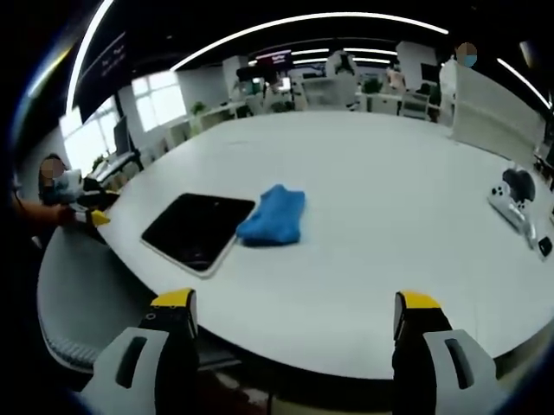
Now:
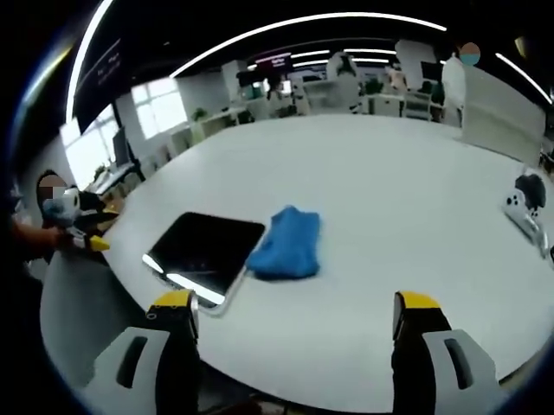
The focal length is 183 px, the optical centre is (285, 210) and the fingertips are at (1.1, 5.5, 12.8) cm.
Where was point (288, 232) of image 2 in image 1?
[275, 206]
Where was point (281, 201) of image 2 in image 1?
[271, 182]
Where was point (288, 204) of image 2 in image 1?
[277, 183]
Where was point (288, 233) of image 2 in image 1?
[275, 207]
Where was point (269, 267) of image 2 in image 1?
[256, 234]
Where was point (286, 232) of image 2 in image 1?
[273, 206]
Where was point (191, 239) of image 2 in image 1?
[188, 215]
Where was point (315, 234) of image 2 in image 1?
[300, 209]
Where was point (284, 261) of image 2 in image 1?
[269, 229]
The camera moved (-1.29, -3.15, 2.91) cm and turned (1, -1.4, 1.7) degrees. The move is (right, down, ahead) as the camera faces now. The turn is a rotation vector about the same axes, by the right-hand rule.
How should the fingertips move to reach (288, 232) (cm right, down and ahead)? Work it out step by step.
Same point in image 1: (275, 206)
Lens distortion: small
With the camera's turn undone = (275, 206) rotated by (-1, 1.4, -1.7) degrees = (279, 209)
Parallax in y = 209 - 232 = -23 px
Pixels from centre = 209 - 210 = -1 px
Depth = (focal length · move down - pixels from centre · move ahead) / parallax = (183 · (-3.15) - (-1) · 2.91) / (-23) = (-576.45 - (-2.91)) / (-23) = -573.54 / (-23) = 24.9 cm
Right of the camera = (x - centre x) · depth / focal length = (288 - 285) · 24.9 / 183 = 0.4 cm
Down from the camera = (y - centre y) · depth / focal length = (232 - 210) · 24.9 / 183 = 3.0 cm
From the fingertips = (right, down, depth) - fingertips = (0.4, 3.0, 24.9) - (1.1, 5.5, 12.8) = (-0.7, -2.5, 12.1) cm
Would closing now pinch that exact spot? no
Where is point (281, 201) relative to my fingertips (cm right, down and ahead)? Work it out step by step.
Same point in image 1: (271, 182)
Lens distortion: small
With the camera's turn undone = (271, 182) rotated by (-1, 1.4, -1.7) degrees = (275, 186)
Parallax in y = 186 - 201 = -15 px
Pixels from centre = 186 - 210 = -24 px
Depth = (focal length · move down - pixels from centre · move ahead) / parallax = (183 · (-3.15) - (-24) · 2.91) / (-15) = (-576.45 - (-69.84)) / (-15) = -506.61 / (-15) = 33.8 cm
Right of the camera = (x - centre x) · depth / focal length = (281 - 285) · 33.8 / 183 = -0.7 cm
Down from the camera = (y - centre y) · depth / focal length = (201 - 210) · 33.8 / 183 = -1.7 cm
From the fingertips = (right, down, depth) - fingertips = (-0.7, -1.7, 33.8) - (1.1, 5.5, 12.8) = (-1.8, -7.2, 21.0) cm
Would closing now pinch that exact spot? no
